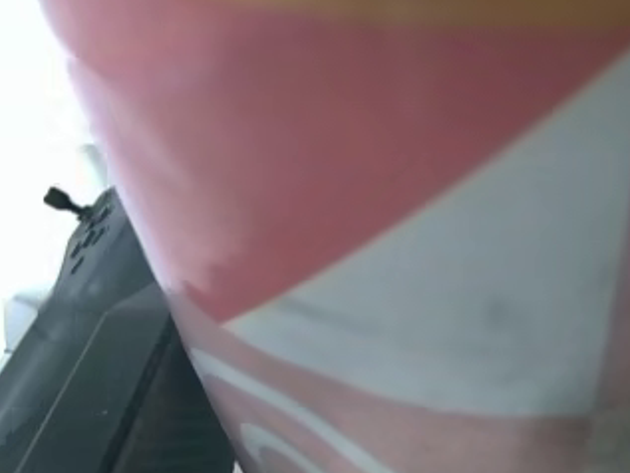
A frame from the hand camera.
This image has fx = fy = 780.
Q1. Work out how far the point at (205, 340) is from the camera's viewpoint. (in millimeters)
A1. Roughly 60 mm.

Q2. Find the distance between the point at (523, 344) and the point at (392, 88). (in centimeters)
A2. Around 2.1 cm.

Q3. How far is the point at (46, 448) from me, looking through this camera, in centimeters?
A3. About 6.1 cm from the camera.

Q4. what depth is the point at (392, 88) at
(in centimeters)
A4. I'd estimate 4.4 cm.

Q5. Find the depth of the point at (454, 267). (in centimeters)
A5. Somewhere near 5.1 cm.

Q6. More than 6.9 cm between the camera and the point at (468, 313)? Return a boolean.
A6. False

